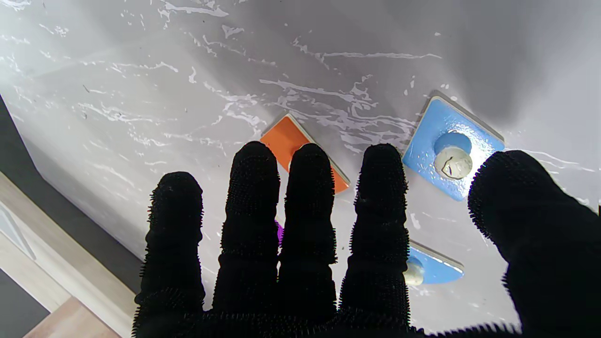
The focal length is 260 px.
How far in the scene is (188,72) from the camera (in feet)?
0.517

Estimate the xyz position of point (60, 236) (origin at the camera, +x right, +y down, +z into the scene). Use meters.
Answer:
(-0.444, 0.122, 0.477)

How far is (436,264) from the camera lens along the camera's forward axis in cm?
15.3

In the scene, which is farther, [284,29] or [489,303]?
[489,303]

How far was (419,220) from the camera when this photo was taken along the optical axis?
0.143 m

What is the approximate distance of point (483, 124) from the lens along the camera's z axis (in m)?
0.101

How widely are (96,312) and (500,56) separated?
2.086ft

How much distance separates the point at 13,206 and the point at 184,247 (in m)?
0.591

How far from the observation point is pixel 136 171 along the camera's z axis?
10.81 inches

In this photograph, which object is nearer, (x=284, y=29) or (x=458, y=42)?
(x=458, y=42)

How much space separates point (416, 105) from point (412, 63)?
0.018 metres

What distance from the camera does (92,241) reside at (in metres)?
0.496

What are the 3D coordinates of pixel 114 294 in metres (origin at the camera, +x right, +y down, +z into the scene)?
(-0.341, 0.229, 0.478)

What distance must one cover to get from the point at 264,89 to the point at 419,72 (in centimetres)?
7.7

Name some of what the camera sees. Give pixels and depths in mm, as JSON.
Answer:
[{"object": "white knob", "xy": [451, 148], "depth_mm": 104}]

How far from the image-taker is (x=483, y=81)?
3.69 inches

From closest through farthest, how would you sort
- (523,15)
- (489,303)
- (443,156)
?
(523,15) < (443,156) < (489,303)

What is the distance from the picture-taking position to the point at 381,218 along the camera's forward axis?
93 millimetres
